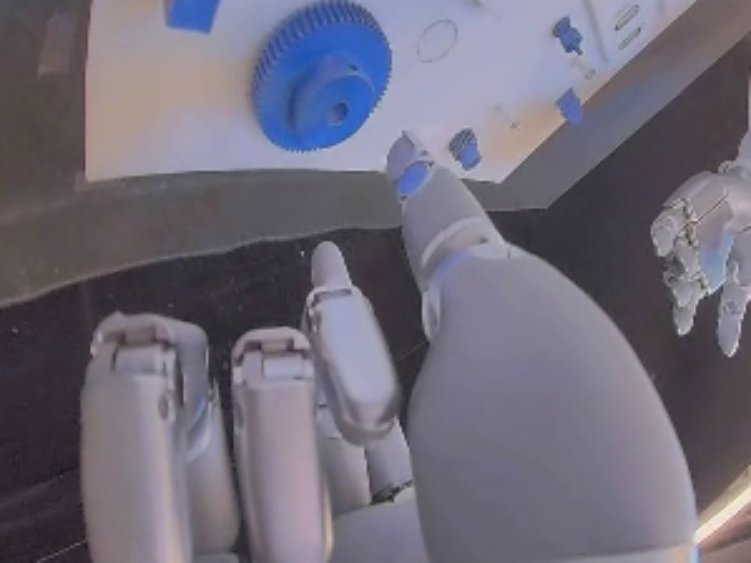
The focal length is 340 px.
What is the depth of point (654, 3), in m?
0.205
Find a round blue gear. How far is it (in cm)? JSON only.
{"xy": [325, 71], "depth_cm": 11.5}
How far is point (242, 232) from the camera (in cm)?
20.2
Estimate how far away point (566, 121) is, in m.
0.363
